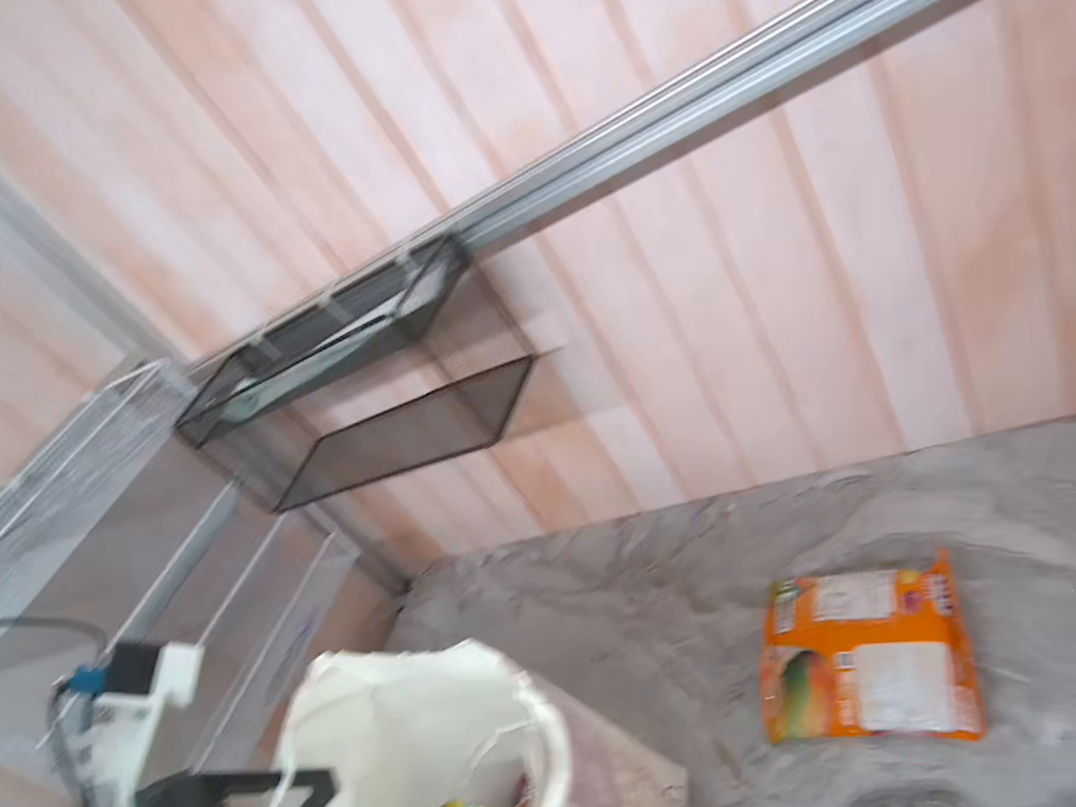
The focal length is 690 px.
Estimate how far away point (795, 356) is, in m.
0.636
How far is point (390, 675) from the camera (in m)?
0.443
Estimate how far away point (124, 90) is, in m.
0.621
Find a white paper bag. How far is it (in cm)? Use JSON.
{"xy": [424, 729], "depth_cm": 46.8}
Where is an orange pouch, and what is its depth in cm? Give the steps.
Location: (864, 668)
Edge pixels: (761, 681), (968, 644)
Size in the image = sqrt((968 - 761)**2 + (681 - 644)**2) = 210 px
Real size ~ 15.6 cm
Distance from the camera = focal length * real size / size in the image = 690 * 15.6 / 210 = 51.3 cm
